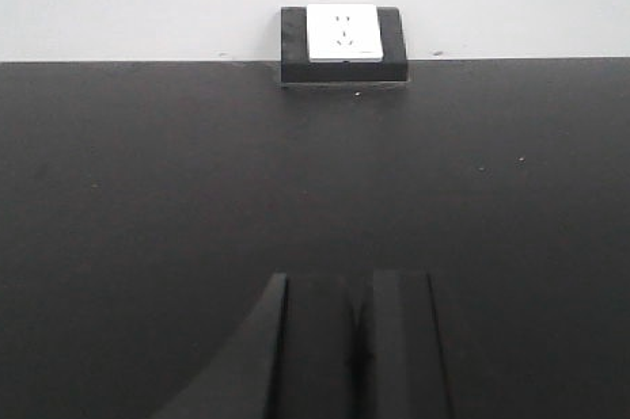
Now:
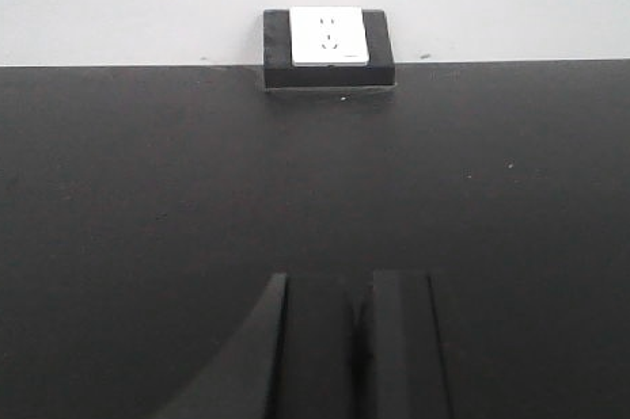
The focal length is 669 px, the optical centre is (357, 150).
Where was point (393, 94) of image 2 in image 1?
[406, 90]
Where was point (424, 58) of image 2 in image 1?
[437, 56]
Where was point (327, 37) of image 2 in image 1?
[343, 33]
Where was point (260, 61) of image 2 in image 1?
[277, 57]
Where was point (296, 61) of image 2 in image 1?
[312, 57]
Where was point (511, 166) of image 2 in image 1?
[522, 159]
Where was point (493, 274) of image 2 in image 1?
[504, 262]
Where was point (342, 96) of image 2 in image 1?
[357, 92]
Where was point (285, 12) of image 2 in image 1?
[302, 10]
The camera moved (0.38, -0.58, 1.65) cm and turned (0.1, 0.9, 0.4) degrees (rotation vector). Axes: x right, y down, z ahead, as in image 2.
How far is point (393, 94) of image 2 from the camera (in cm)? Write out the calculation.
Same point in image 1: (406, 90)
Lens distortion: small
With the camera's turn undone = (406, 90) rotated by (-0.1, -0.9, -0.4) degrees = (395, 91)
Parallax in y = 91 - 94 = -3 px, too small to triangulate
Estimated depth ≈ 74.9 cm
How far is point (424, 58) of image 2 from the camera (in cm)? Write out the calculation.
Same point in image 1: (437, 56)
Lens distortion: small
With the camera's turn undone = (437, 56) rotated by (-0.1, -0.9, -0.4) degrees = (426, 57)
Parallax in x = 426 - 424 = 2 px, too small to triangulate
Estimated depth ≈ 86.4 cm
